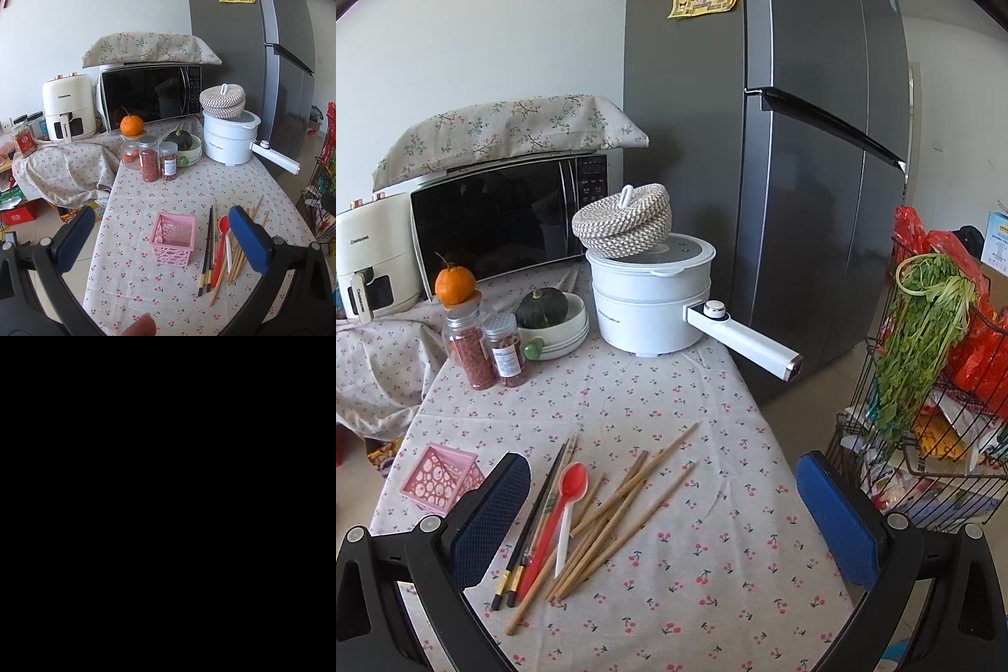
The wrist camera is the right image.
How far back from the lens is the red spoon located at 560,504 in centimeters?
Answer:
The depth is 31.5 cm.
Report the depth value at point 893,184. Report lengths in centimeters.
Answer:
82.1 cm, roughly.
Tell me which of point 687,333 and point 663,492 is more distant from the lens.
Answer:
Looks like point 687,333.
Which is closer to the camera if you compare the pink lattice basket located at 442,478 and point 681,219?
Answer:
The pink lattice basket located at 442,478, I think.
